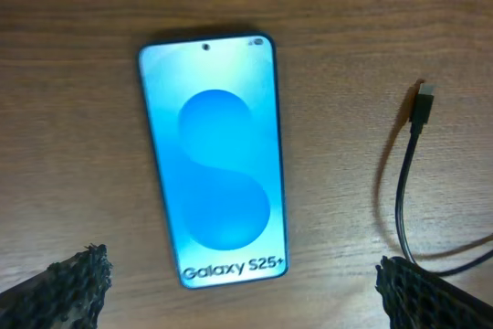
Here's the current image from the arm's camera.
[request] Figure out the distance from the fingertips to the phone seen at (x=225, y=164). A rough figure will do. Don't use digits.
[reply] Ninety-three millimetres
